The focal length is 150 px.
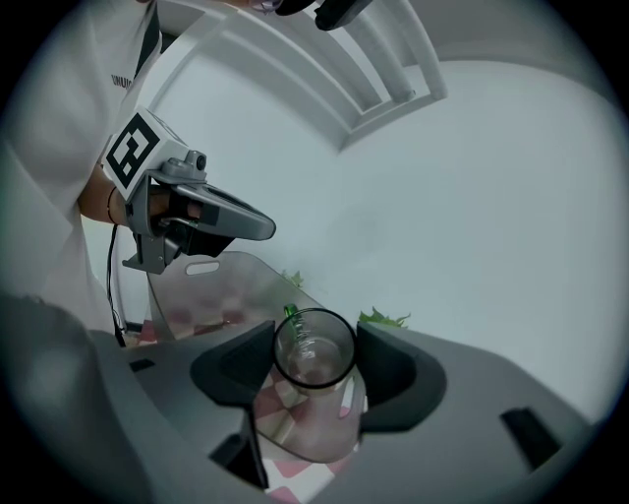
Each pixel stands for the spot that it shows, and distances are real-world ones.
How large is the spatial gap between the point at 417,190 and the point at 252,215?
532mm

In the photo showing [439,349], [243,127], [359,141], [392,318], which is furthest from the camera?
[359,141]

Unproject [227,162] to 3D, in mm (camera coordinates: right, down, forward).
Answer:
(-375, -369, 524)

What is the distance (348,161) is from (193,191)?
77.7 centimetres

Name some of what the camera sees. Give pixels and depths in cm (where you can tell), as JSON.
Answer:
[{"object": "basket", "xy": [201, 296]}, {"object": "cup", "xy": [314, 347], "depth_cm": 9.6}]

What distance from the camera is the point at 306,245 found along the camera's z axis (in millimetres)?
766

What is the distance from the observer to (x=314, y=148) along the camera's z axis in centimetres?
66.0

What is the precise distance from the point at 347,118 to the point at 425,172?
531 millimetres

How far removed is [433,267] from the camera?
13.74 inches

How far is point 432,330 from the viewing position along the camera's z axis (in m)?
0.307

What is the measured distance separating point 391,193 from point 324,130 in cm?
47.7

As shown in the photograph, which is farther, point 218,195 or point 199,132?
point 199,132

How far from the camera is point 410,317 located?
0.359m

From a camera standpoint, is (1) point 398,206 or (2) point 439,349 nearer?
(2) point 439,349

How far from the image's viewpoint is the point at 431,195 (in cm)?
38.7

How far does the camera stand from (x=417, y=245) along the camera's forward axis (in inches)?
15.59

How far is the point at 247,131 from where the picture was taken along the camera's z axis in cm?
49.1

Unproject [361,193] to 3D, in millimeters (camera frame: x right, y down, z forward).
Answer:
(194, -239, 594)
